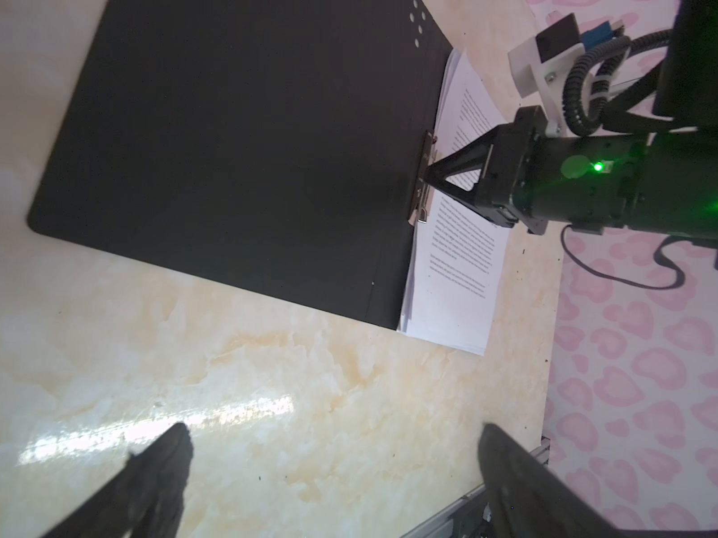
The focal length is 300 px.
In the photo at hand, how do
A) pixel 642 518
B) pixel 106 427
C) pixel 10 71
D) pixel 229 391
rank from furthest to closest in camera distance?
1. pixel 642 518
2. pixel 229 391
3. pixel 106 427
4. pixel 10 71

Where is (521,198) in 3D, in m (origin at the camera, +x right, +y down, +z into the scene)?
(0.115, -0.047, 0.229)

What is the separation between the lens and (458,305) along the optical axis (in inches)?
15.94

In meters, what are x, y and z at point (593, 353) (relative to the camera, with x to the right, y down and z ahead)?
(0.504, 0.173, 0.707)

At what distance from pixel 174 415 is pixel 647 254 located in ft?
2.82

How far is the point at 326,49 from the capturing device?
9.14 inches

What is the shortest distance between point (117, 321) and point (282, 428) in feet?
0.45

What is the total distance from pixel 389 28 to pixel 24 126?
282mm

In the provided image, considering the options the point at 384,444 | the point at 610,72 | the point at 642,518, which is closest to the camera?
the point at 610,72

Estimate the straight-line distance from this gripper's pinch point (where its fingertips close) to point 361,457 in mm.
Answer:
235

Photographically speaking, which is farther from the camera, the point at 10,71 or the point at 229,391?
the point at 229,391

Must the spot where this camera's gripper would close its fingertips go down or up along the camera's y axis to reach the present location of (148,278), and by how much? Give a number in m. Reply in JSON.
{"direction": "up", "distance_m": 0.046}

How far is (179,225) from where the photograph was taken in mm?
168

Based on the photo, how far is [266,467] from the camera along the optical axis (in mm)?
221

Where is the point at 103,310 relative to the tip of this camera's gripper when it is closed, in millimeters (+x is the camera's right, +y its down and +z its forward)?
(-125, -30, 53)

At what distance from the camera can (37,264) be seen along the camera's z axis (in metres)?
0.13

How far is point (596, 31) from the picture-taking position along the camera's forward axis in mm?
226

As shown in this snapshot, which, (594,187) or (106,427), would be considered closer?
(106,427)

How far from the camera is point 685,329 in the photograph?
62.2cm

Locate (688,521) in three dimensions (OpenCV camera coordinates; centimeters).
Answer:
(57.6, 41.7, 59.1)

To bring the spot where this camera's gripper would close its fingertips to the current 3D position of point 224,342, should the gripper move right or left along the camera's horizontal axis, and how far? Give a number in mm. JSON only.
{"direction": "left", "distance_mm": 80}

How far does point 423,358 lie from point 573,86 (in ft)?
0.86

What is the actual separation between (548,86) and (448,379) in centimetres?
30.7

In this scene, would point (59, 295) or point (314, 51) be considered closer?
point (59, 295)

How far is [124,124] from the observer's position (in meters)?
0.15

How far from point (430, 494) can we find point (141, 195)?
436 millimetres

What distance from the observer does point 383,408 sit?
1.025 ft
